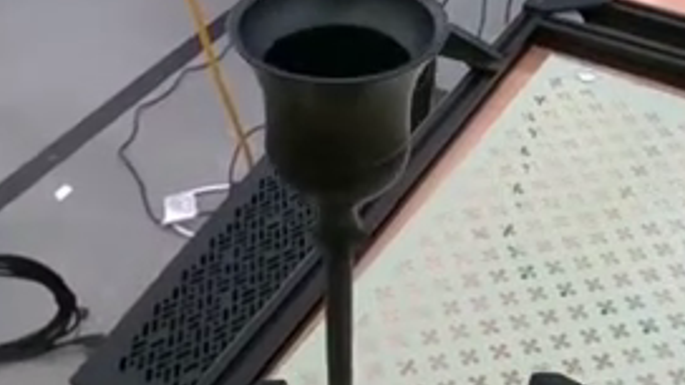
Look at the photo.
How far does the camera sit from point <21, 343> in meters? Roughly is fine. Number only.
1.5
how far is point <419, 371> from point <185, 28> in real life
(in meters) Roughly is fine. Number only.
2.1
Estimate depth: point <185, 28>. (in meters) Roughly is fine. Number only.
2.3
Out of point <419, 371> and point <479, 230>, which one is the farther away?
point <479, 230>
